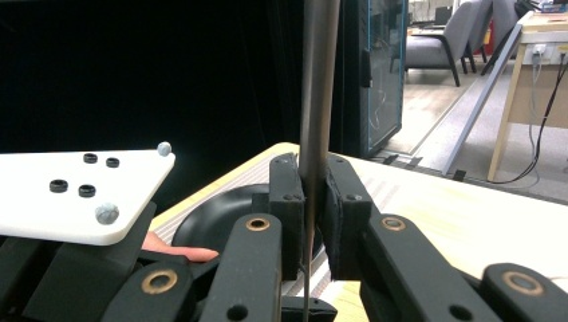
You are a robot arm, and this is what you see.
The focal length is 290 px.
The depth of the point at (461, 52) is 2.994 m.
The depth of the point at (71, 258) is 0.077 m.
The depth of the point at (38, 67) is 0.860 m.
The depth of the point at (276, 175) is 0.092 m.
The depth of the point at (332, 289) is 0.326 m.
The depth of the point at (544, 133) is 1.875 m.
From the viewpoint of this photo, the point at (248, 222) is 0.072 m away.
